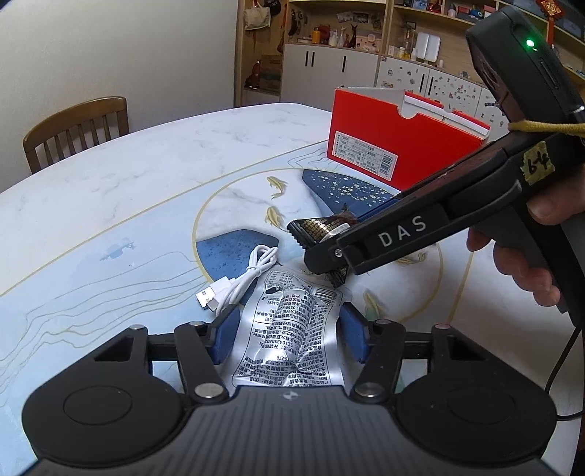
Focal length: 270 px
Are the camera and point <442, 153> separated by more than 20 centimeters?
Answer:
yes
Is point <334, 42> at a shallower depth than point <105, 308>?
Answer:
no
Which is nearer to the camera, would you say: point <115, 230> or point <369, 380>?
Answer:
point <369, 380>
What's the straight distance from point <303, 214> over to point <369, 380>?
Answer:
22.6 centimeters
